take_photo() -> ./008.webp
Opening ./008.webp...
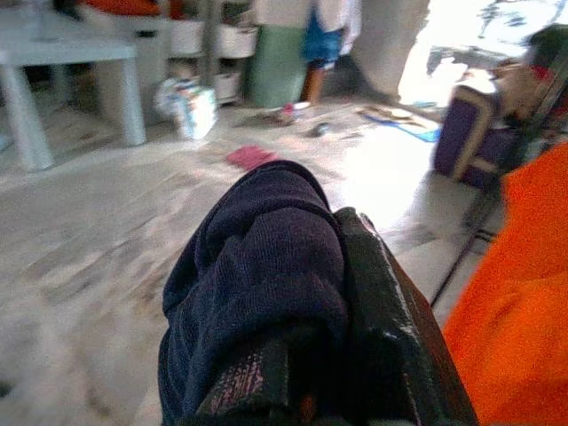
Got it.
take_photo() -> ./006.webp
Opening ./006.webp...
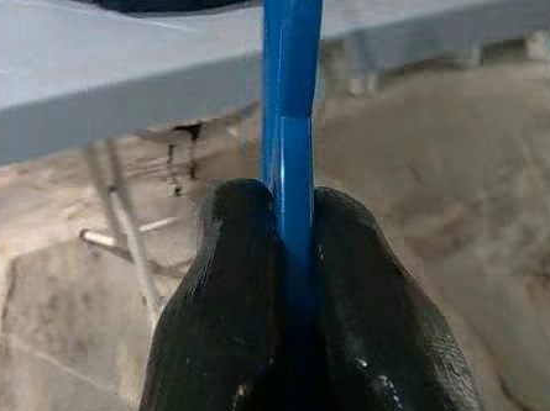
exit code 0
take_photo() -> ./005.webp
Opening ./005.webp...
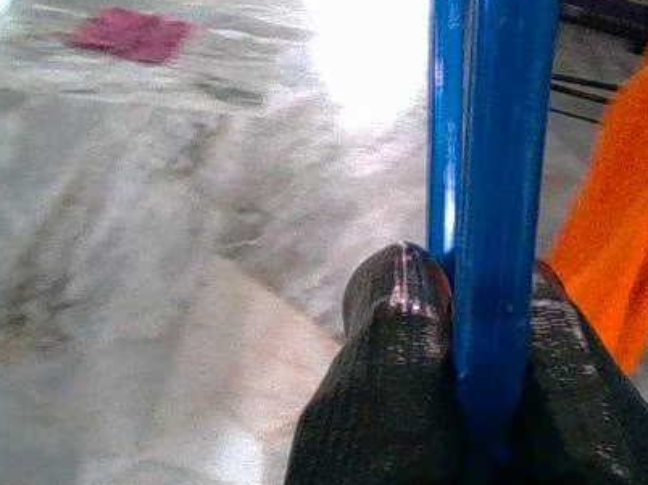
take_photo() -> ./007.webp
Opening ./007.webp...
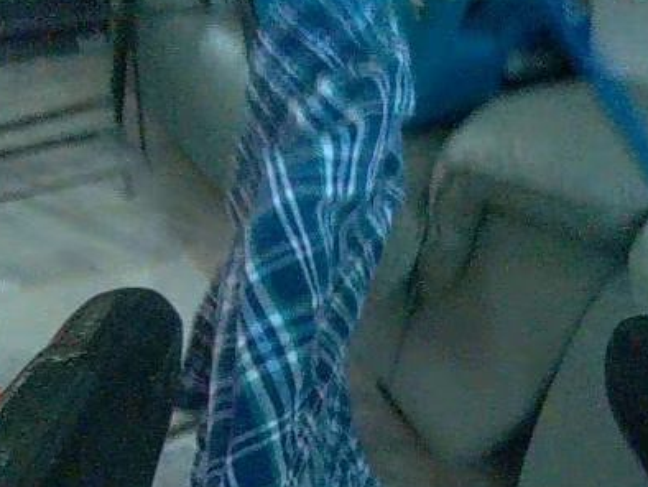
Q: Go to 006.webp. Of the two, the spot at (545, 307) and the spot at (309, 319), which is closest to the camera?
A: spot at (309, 319)
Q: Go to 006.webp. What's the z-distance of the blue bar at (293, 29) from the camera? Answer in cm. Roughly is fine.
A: 8
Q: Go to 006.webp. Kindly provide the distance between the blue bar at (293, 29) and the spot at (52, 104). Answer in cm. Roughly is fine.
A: 27
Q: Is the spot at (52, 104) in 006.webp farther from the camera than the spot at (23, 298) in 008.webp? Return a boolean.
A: False
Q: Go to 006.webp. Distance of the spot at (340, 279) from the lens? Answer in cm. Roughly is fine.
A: 7
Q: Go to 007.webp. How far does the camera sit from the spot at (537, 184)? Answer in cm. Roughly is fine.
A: 62
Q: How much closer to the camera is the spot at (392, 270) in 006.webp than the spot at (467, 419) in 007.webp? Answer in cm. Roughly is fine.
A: 82
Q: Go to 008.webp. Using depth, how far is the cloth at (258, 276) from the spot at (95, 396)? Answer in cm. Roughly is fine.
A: 94
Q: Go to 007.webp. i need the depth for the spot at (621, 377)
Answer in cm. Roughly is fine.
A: 9
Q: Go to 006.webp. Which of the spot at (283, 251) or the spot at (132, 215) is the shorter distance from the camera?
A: spot at (283, 251)
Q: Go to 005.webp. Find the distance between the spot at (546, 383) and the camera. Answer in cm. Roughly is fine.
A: 6
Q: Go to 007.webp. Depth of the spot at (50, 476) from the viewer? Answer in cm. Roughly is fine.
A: 6
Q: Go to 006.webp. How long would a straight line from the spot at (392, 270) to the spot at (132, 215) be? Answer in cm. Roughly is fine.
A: 82
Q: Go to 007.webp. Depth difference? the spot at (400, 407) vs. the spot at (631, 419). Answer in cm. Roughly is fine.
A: 84
